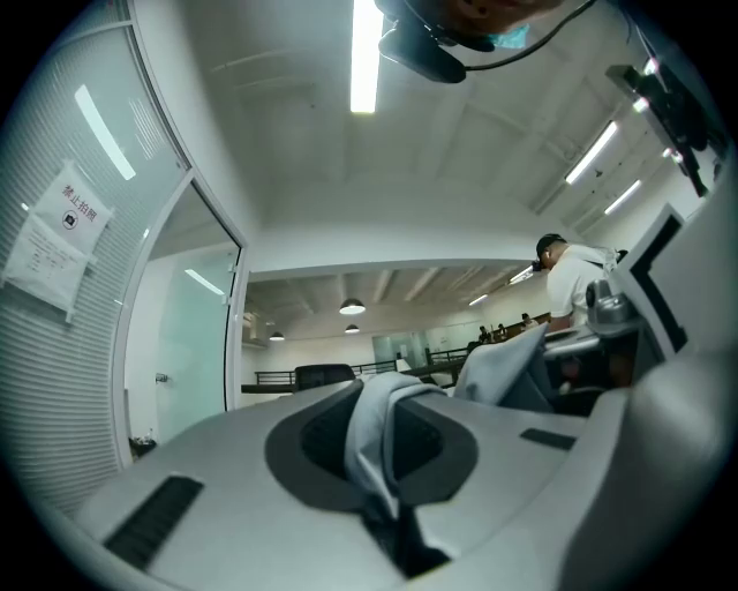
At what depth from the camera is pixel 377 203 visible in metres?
2.070

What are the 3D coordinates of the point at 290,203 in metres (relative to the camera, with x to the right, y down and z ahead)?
(-0.984, -1.164, 1.966)

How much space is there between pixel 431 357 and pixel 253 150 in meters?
7.327

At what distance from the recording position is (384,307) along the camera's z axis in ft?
22.004

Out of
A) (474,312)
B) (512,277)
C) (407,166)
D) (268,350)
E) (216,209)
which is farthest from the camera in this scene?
(474,312)

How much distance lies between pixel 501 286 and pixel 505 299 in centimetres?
83.5

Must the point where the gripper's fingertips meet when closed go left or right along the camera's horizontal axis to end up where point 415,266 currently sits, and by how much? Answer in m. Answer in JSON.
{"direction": "right", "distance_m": 0.544}

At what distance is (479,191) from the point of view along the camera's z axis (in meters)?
2.429

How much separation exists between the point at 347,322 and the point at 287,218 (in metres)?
4.960

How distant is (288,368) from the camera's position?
5.742 metres

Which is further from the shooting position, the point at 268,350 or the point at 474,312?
the point at 474,312

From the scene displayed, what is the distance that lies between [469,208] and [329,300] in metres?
4.913

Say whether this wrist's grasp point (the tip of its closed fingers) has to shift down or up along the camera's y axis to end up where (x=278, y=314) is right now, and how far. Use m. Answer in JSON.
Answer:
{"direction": "down", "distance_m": 0.680}

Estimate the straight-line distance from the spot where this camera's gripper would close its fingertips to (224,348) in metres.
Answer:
1.568

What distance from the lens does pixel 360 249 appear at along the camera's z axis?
1.798m

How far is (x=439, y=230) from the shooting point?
79.45 inches

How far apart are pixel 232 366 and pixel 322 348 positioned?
518.7 centimetres

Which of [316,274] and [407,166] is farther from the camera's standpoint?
[407,166]

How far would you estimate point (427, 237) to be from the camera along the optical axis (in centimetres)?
195.4

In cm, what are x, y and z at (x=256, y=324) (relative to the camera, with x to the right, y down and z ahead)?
(-270.8, 73.2, 381.8)

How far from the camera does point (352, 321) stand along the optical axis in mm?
6457

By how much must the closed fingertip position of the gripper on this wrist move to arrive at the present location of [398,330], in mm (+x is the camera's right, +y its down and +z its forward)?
(1158, 1292, 6314)

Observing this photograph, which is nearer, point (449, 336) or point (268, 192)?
point (268, 192)

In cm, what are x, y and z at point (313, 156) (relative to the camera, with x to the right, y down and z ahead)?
(-67.0, -171.5, 176.8)

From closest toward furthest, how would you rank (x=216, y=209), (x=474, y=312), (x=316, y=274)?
(x=216, y=209), (x=316, y=274), (x=474, y=312)

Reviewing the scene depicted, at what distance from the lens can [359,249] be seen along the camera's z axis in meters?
1.796

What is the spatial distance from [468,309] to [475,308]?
409 mm
